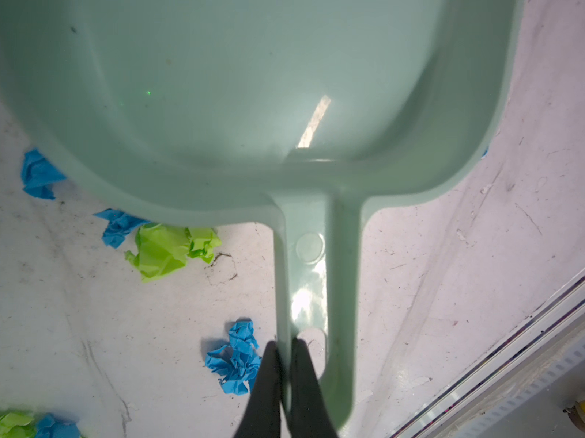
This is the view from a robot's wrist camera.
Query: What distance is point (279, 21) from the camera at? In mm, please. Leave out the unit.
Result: 90
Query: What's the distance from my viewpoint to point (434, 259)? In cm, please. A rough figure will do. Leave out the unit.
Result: 18
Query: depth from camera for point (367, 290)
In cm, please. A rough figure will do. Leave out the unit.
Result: 19
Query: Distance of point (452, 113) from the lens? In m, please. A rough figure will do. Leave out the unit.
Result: 0.10
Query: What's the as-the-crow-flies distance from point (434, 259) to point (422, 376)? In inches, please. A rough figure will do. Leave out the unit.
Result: 5
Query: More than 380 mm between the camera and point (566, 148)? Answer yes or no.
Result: No
